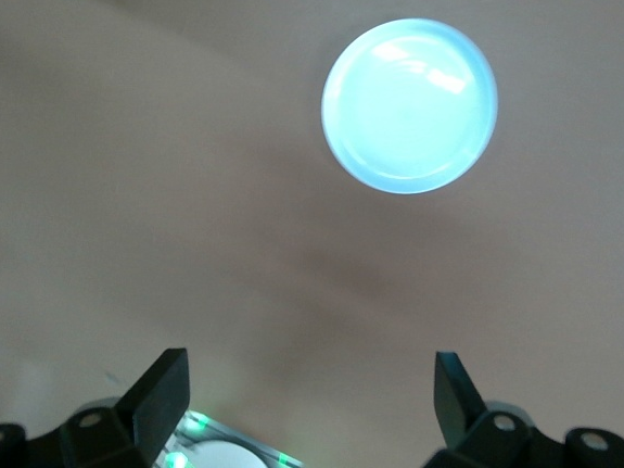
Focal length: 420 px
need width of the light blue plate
about 0.185 m

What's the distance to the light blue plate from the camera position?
about 0.454 m

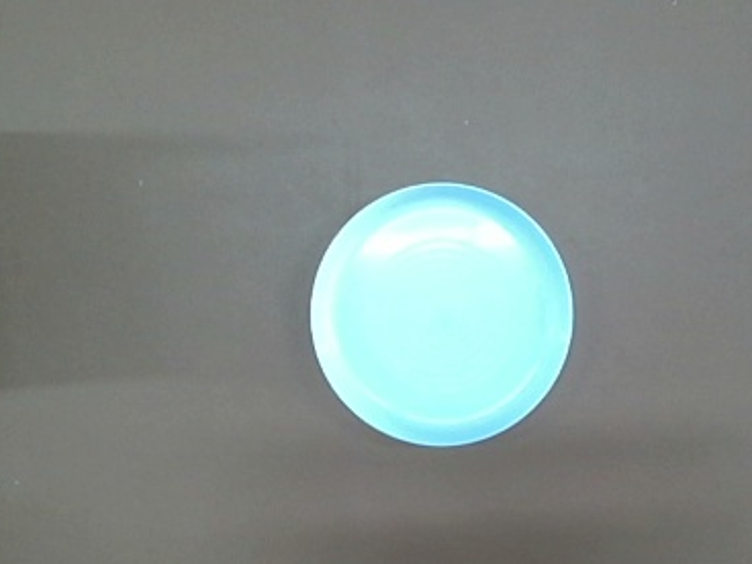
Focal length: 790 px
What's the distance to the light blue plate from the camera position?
about 0.560 m

